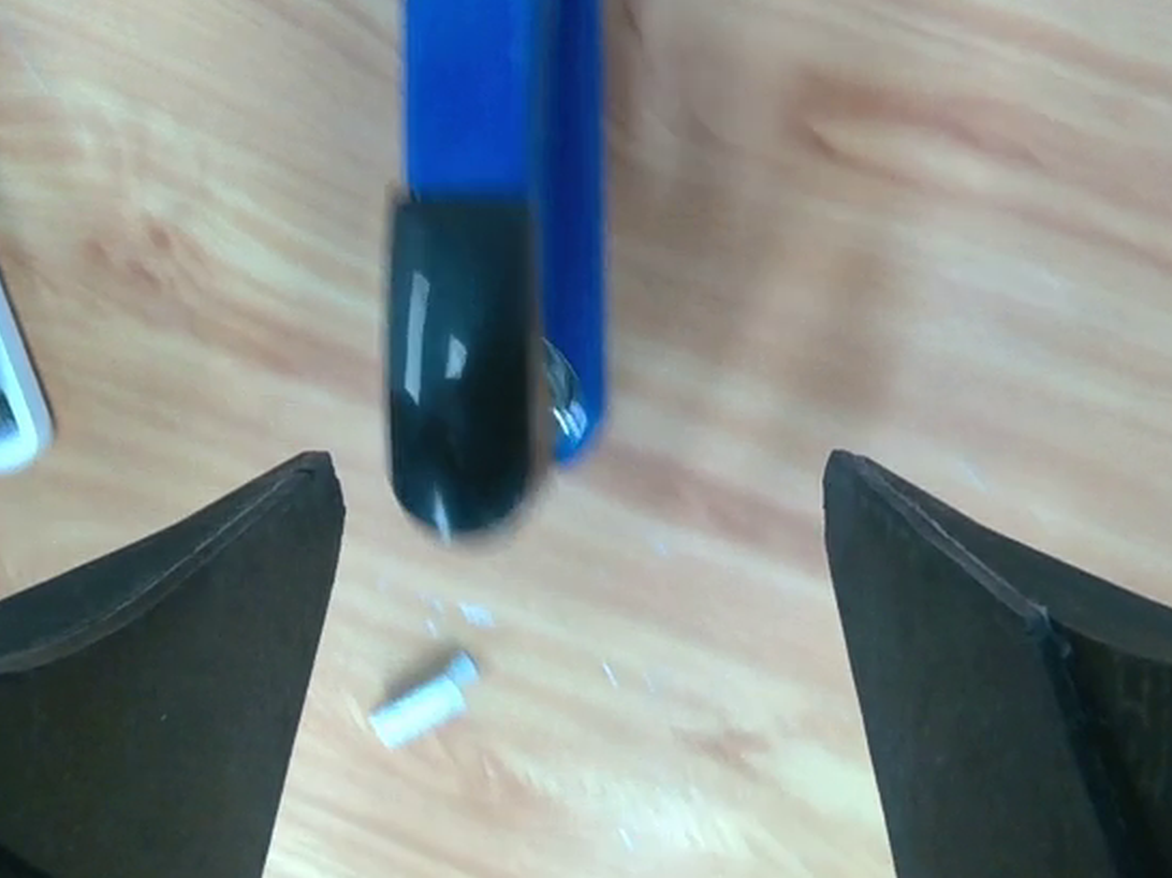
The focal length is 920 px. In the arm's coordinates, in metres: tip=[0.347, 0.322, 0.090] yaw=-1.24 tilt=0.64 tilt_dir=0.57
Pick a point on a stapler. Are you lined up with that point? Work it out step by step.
Stapler: at (499, 329)
Spot straight below the gripper: (598, 388)
Gap right in the picture ≈ -0.011 m
Gap up in the picture ≈ 0.021 m
Picture right, in the arm's axes = (cos(yaw), sin(yaw)) = (cos(-1.24), sin(-1.24)) = (0.325, -0.946)
Picture up, in the arm's axes = (-sin(yaw), cos(yaw)) = (0.946, 0.325)
Move = gap right × picture right + gap up × picture up = -0.011 × (0.325, -0.946) + 0.021 × (0.946, 0.325) = (0.016, 0.017) m
New position = tip + move = (0.347, 0.322) + (0.016, 0.017) = (0.363, 0.339) m
Length of the move = √(0.016² + 0.017²) = 0.023 m
Lined up (within 0.02 m)? 0.023 ≥ 0.02, so no
